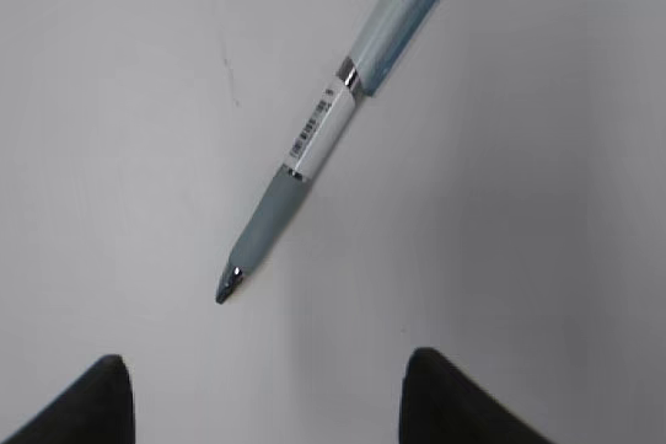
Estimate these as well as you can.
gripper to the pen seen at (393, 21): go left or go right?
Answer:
I'd say right.
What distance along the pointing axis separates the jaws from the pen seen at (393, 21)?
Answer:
The pen seen at (393, 21): 4.1 in.
